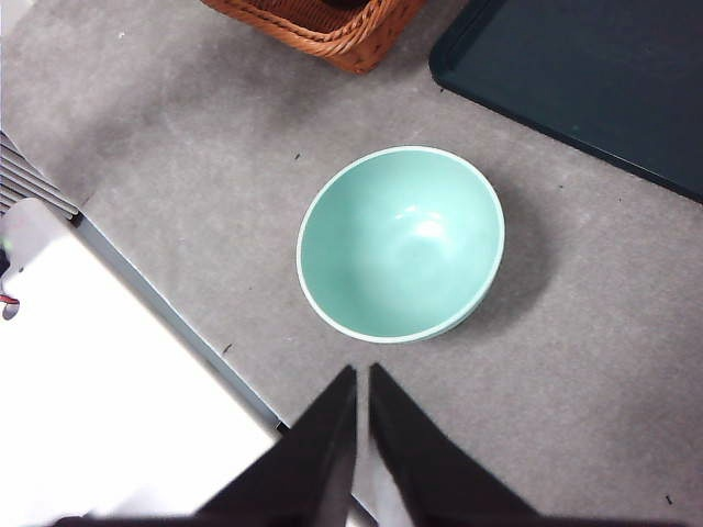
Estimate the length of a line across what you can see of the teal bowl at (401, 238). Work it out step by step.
Actual size ≈ 12.3 cm
Edge pixels: (298, 244), (503, 244)
Size in pixels = 503 - 298 = 205 px
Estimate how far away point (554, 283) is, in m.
0.29
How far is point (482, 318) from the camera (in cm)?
30.1
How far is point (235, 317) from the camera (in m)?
0.36
